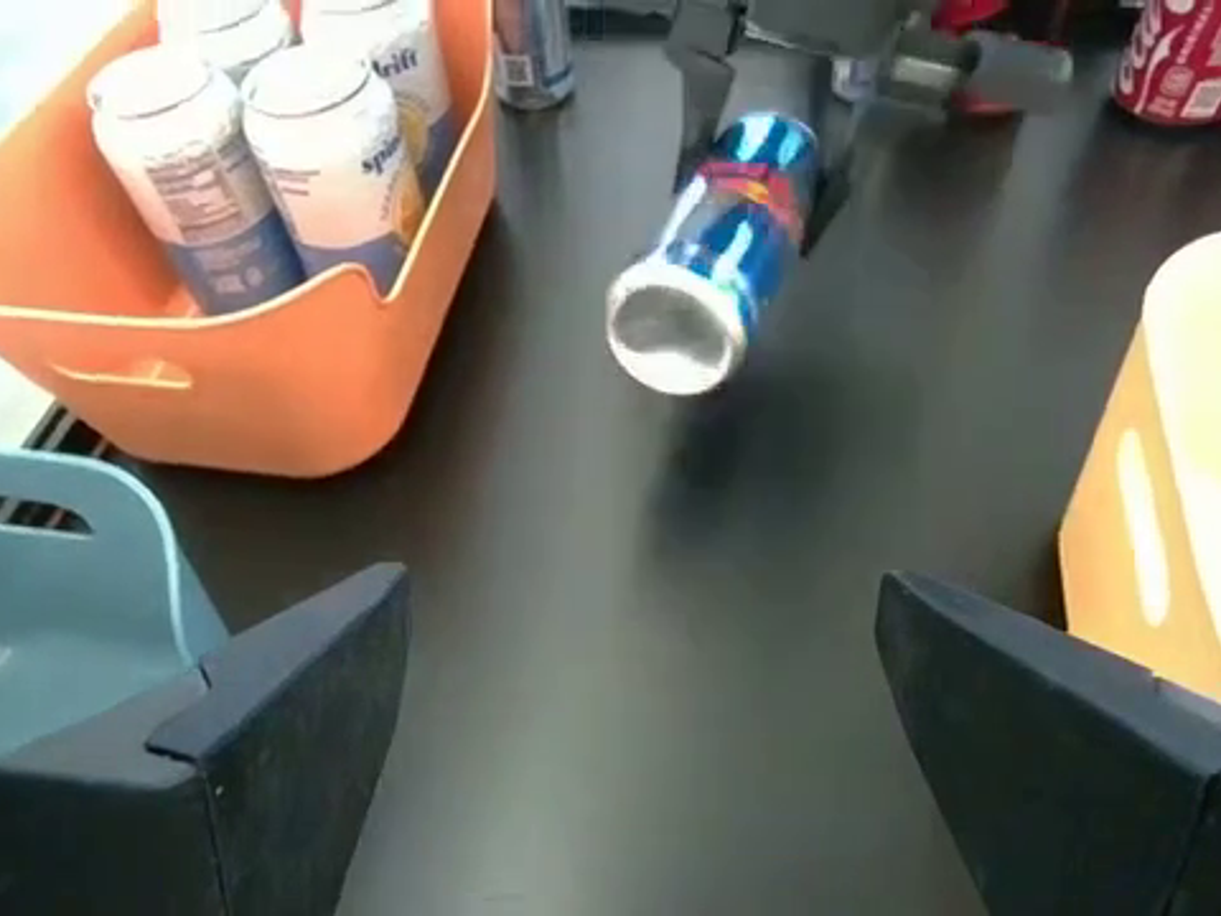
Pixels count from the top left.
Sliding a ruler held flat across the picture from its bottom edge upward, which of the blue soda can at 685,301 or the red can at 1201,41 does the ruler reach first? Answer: The blue soda can
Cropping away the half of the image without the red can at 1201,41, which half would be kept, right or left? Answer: Right
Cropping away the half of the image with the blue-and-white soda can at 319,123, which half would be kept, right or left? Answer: Right
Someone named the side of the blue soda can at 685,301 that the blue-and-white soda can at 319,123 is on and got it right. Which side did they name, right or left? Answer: Left
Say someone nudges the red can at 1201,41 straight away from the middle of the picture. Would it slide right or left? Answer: Right
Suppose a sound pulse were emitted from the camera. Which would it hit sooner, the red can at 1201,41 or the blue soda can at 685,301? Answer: The blue soda can
